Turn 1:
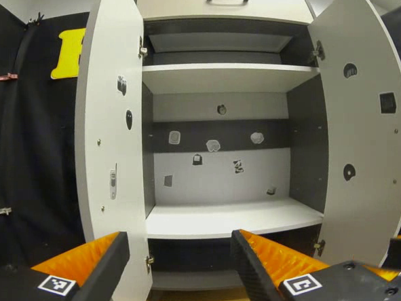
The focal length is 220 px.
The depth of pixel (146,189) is 0.601m.
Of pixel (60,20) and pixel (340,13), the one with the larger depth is pixel (60,20).
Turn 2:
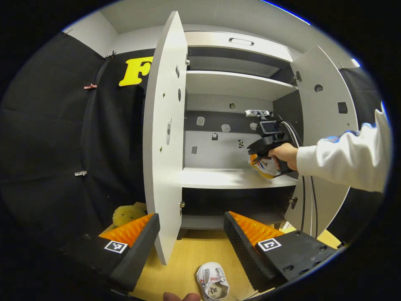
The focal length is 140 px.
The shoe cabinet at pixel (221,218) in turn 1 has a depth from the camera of 0.588m.
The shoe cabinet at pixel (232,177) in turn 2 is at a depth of 0.511m.
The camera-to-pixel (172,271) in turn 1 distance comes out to 0.552m.
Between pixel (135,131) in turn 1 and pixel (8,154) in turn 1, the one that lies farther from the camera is pixel (8,154) in turn 1.
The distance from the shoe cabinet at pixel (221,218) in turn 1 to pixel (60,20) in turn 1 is 1.325m.
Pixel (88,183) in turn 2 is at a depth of 0.661m.
